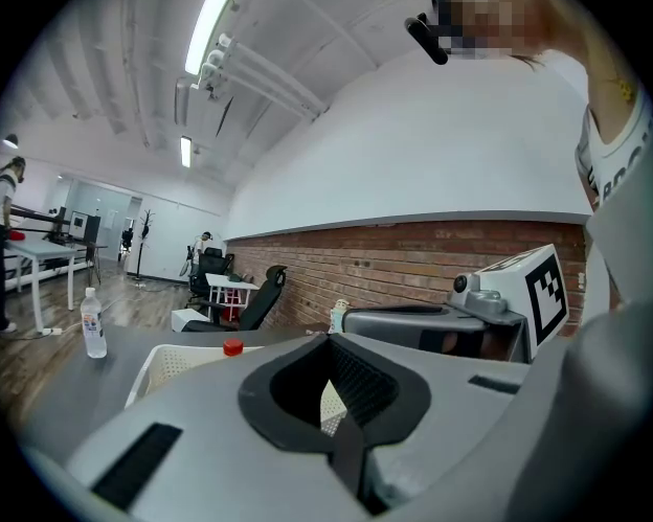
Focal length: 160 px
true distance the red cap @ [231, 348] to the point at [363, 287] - 30.9 inches
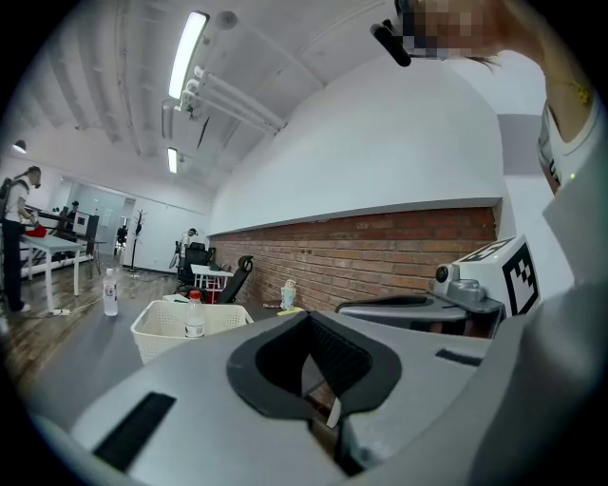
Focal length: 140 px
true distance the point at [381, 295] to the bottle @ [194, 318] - 31.8 inches
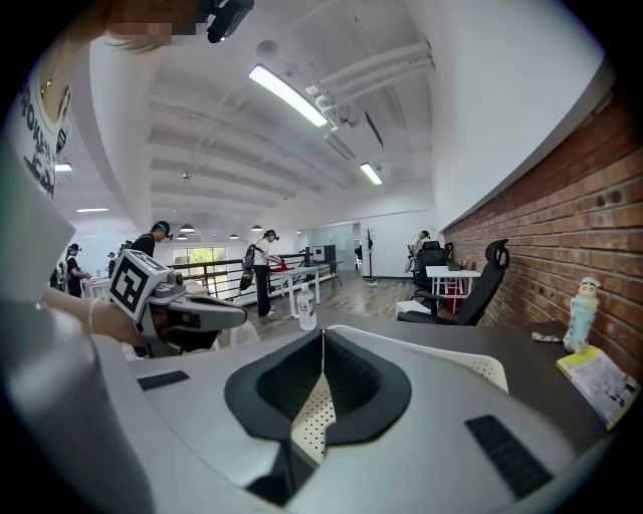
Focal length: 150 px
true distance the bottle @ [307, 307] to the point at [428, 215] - 187.2 inches
